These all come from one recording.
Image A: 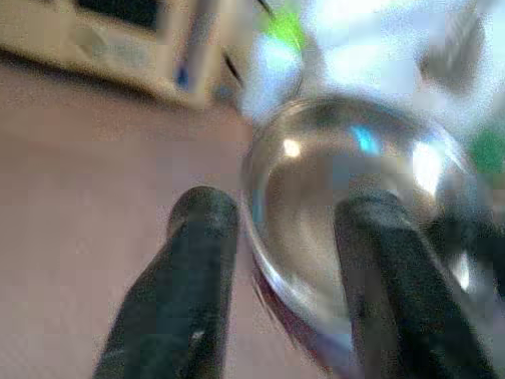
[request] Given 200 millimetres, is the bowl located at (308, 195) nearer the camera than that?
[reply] No.
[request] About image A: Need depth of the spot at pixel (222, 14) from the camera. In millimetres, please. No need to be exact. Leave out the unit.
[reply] 323
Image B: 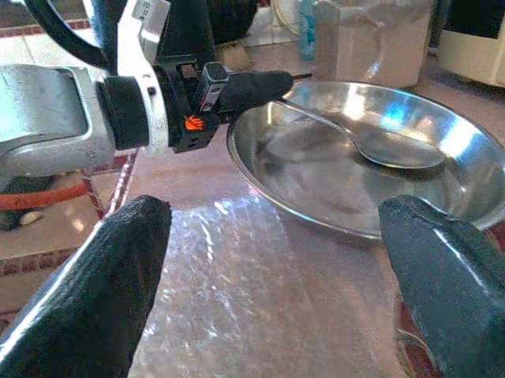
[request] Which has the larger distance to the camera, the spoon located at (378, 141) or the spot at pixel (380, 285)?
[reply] spoon located at (378, 141)
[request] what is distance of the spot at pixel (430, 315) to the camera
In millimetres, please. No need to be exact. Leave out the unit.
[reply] 74
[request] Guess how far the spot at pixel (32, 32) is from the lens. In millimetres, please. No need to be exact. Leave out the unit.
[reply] 709
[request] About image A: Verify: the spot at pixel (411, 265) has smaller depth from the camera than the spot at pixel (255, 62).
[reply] Yes.
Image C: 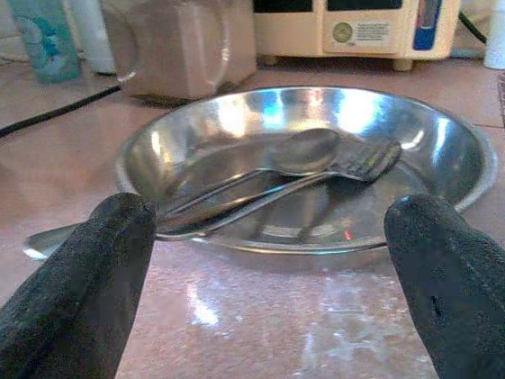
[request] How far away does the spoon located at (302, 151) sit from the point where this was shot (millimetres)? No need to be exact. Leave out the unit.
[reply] 231
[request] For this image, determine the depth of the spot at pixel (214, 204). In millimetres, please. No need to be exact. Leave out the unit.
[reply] 185
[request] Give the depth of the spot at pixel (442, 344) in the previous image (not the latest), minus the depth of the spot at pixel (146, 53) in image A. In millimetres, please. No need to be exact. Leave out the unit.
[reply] -258
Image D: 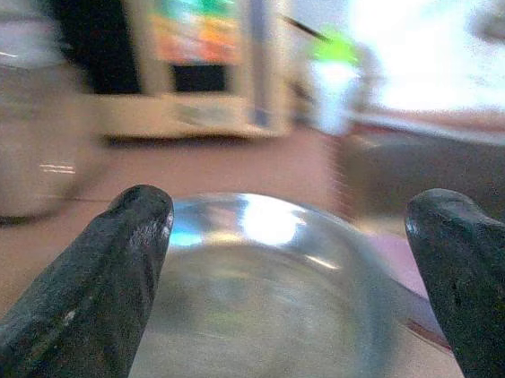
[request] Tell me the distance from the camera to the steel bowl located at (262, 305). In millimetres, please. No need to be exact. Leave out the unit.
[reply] 207
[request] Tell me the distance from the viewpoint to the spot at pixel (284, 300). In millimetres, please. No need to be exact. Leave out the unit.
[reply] 210
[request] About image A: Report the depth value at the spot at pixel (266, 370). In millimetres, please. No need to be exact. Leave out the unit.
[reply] 179
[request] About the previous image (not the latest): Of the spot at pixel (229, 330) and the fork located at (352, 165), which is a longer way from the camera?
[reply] fork located at (352, 165)
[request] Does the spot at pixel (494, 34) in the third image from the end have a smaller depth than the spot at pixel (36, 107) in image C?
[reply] Yes.
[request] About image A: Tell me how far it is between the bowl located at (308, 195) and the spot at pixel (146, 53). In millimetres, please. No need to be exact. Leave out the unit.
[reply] 184
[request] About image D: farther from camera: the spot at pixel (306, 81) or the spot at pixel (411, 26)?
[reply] spot at pixel (411, 26)
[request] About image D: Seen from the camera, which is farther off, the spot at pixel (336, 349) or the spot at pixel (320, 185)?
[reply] spot at pixel (320, 185)
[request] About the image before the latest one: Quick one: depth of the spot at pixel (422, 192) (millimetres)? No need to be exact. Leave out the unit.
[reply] 193
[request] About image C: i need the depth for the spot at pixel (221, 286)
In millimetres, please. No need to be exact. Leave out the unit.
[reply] 150
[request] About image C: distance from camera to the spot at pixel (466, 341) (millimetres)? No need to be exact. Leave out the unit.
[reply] 66
